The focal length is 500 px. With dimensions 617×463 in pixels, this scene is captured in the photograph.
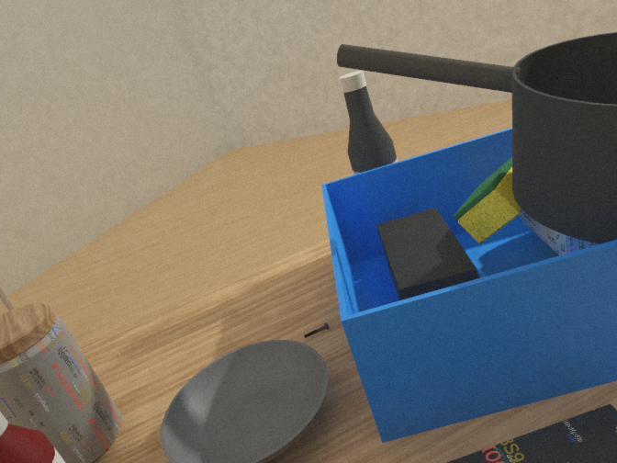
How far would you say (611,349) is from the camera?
14.14 inches

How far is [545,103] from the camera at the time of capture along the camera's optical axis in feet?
1.201

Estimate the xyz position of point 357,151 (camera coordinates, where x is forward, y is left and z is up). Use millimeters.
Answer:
(618, -62, 100)

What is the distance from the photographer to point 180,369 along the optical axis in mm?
569

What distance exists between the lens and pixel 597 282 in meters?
0.336

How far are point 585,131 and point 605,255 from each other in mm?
90

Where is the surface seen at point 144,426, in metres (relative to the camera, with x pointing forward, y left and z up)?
(0.499, 0.161, -0.193)

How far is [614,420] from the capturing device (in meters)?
0.304

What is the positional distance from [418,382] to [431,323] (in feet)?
0.171

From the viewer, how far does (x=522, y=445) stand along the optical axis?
30.9cm

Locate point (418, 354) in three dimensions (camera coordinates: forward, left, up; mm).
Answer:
(356, -80, -89)

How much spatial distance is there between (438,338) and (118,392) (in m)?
0.387

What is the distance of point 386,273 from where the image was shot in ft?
2.005

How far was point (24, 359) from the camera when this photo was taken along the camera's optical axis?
1.386ft

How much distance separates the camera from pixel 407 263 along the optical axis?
0.495m
